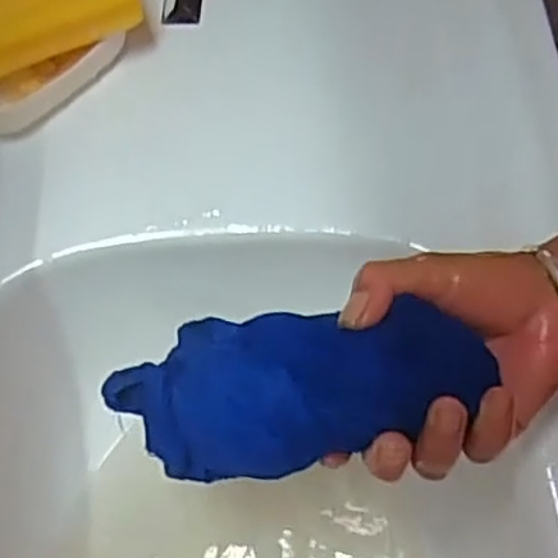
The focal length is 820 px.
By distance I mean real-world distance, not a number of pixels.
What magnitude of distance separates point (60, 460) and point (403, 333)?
0.26 metres

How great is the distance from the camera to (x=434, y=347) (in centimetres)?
34.1

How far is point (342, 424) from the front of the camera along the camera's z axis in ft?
1.09

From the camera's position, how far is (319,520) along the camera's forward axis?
0.50 meters

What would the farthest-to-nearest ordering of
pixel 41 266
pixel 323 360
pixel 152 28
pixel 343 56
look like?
pixel 343 56, pixel 152 28, pixel 41 266, pixel 323 360

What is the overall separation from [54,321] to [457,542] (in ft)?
0.87

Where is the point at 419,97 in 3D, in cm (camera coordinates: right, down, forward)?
(10.2, -13.2, 58.7)

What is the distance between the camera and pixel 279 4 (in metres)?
0.60

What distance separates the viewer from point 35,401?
498 mm

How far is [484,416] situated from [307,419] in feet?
0.23

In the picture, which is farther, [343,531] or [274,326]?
[343,531]

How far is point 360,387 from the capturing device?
331mm

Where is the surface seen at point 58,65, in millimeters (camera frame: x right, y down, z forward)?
(-140, -135, 519)

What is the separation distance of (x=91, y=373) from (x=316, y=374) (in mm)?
218

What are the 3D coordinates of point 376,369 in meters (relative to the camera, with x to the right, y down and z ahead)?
(0.040, 0.036, 0.332)

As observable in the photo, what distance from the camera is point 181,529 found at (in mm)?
525

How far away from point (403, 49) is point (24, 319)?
0.32 m

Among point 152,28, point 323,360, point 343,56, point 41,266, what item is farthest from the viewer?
point 343,56

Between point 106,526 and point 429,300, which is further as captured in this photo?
point 106,526

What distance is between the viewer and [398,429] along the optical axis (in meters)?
0.34

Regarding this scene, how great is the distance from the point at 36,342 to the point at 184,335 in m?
0.14

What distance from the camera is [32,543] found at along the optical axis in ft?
1.62

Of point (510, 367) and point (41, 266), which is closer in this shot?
point (510, 367)
